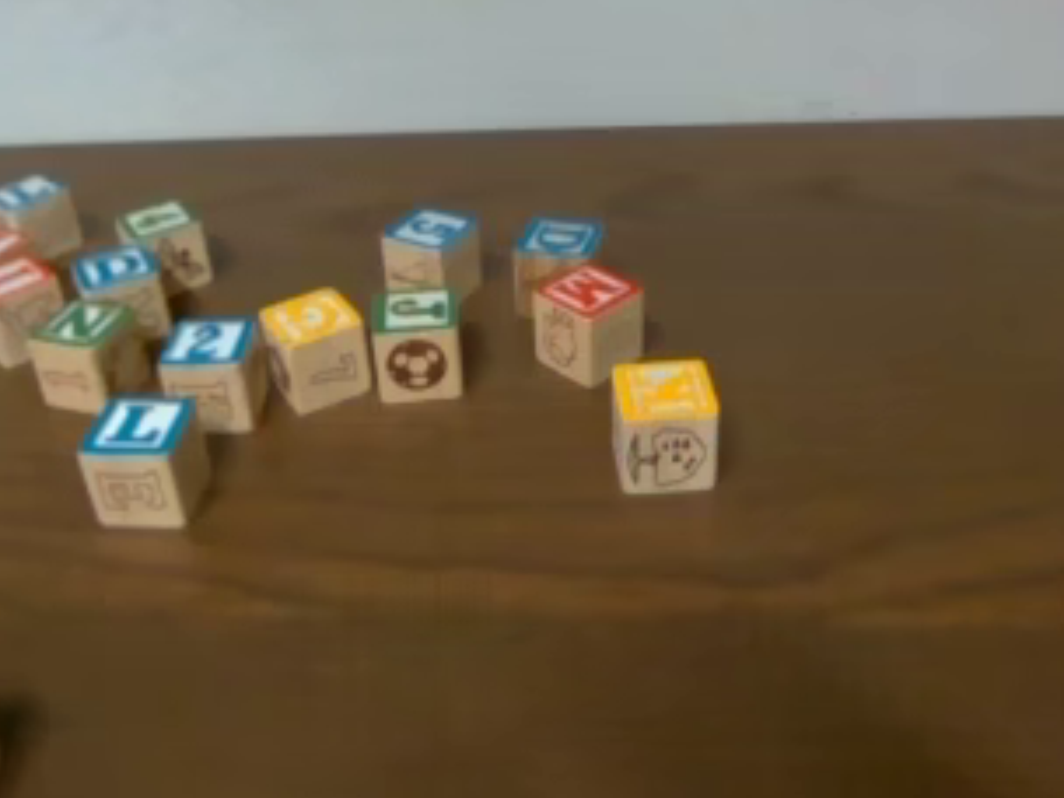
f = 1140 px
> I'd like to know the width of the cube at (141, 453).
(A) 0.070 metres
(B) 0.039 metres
(B) 0.039 metres
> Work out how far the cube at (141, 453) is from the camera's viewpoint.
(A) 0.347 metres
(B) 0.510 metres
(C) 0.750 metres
(A) 0.347 metres
